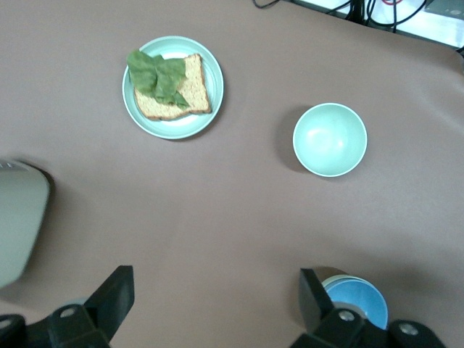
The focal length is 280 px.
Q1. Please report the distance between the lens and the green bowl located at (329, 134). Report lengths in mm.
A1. Around 556 millimeters

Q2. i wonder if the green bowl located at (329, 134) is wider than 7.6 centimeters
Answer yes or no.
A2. Yes

